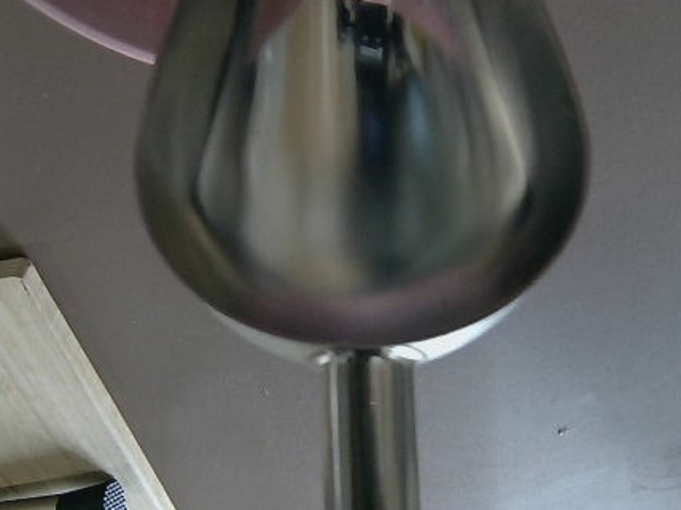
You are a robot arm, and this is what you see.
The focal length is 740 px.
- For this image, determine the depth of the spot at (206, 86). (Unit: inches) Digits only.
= 5.5
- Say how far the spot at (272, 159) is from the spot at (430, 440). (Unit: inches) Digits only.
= 15.0
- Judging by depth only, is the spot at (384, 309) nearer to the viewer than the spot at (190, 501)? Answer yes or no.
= Yes
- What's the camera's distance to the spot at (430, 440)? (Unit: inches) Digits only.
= 18.8
